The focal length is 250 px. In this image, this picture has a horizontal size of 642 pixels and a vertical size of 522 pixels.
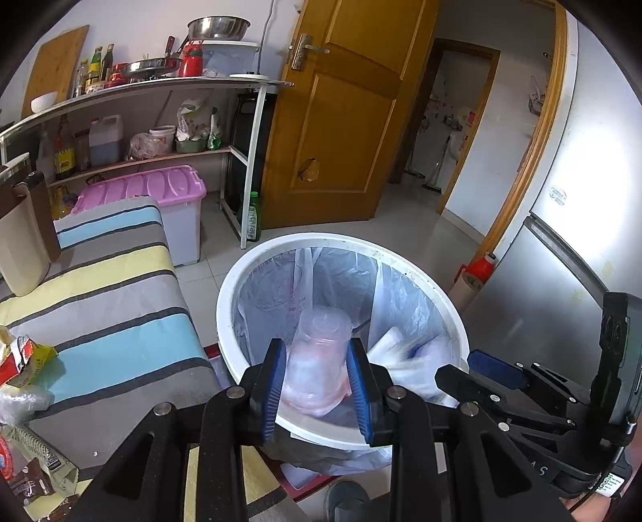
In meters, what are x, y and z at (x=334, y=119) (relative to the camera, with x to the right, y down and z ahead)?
(0.076, -0.761, 0.985)

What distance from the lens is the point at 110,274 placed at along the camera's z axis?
0.586 ft

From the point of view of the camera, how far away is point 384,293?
314 mm

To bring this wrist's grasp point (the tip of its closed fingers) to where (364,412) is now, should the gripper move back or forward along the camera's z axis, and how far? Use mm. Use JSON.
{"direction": "back", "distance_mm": 56}

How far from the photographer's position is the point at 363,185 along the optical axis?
1383 millimetres

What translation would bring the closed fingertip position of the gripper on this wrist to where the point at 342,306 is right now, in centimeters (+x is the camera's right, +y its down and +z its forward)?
(3.5, 0.2, 22.7)

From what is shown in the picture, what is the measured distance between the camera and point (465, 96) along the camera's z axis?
2103 mm

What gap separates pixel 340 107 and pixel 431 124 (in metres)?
2.337

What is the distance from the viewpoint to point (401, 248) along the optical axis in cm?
146.1

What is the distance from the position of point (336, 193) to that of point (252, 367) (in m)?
1.329

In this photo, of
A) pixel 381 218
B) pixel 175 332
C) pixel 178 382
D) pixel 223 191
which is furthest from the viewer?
pixel 381 218

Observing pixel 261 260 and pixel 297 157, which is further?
pixel 297 157

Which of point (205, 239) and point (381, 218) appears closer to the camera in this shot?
point (205, 239)

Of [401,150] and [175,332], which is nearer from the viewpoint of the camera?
[175,332]

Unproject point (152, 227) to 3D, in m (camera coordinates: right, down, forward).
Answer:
(-0.203, -0.065, 0.248)

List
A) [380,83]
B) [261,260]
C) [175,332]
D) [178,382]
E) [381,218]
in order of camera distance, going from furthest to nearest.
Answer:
[381,218] > [380,83] > [261,260] > [175,332] > [178,382]

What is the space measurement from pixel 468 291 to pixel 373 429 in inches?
37.86

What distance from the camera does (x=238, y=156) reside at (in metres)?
0.894

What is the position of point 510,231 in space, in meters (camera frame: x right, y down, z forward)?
(0.872, -0.222, 0.855)

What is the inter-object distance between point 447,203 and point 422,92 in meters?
1.365

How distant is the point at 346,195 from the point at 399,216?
72.7 centimetres

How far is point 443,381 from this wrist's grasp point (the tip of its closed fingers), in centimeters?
9.2

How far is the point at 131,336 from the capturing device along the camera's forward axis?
0.474ft

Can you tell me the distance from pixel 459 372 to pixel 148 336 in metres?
0.222

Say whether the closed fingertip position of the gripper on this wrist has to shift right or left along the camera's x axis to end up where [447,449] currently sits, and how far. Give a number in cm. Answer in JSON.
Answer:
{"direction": "right", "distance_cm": 4.3}

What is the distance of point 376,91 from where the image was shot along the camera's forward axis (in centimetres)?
95.3

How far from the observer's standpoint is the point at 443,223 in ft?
6.991
